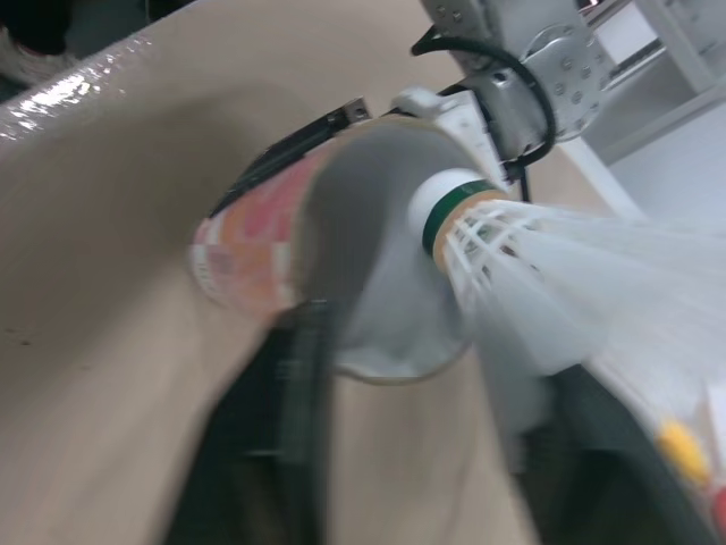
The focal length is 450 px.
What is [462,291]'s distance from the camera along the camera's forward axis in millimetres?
96

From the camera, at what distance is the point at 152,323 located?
198 millimetres

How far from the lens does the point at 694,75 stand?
93.4 cm

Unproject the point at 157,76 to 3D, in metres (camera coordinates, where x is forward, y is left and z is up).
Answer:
(0.250, 0.119, 0.112)

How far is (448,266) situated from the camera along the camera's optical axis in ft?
0.367

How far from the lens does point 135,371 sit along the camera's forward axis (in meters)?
0.187

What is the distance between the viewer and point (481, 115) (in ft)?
0.674

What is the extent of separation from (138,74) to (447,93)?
0.168 meters

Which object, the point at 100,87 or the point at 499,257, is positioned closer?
the point at 499,257

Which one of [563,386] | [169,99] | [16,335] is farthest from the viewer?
[169,99]

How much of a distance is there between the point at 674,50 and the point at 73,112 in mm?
1143

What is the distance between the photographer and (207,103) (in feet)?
0.875

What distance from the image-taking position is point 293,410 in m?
0.062

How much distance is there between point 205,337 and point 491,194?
15.4cm

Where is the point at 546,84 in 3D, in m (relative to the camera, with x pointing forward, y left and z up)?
(0.207, -0.085, 0.089)

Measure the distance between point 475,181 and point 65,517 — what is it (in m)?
0.184

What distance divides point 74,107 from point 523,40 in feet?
0.702

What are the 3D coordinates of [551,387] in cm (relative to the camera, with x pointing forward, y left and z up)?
(6.5, -2.7, -1.7)

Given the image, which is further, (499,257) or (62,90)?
(62,90)

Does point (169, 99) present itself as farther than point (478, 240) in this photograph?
Yes

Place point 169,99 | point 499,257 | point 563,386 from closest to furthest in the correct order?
point 563,386, point 499,257, point 169,99

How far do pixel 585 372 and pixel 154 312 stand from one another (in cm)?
18.6

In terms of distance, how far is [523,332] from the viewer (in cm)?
7.4
